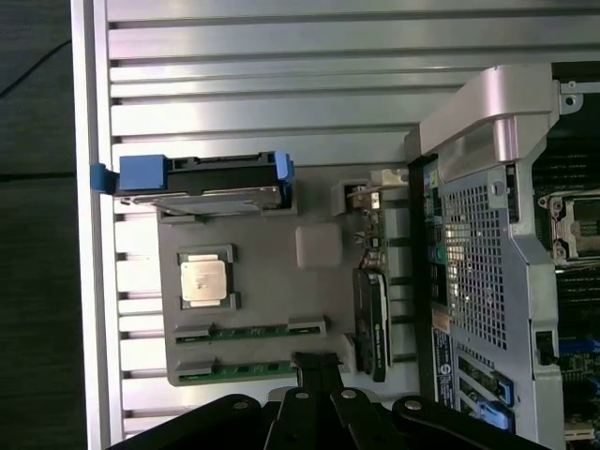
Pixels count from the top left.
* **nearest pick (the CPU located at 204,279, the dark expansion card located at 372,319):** the dark expansion card
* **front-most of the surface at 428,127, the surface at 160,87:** the surface at 428,127
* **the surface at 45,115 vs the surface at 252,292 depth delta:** 85.3 centimeters
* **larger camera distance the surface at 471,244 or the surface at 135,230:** the surface at 135,230
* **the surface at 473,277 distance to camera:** 27.8 centimeters
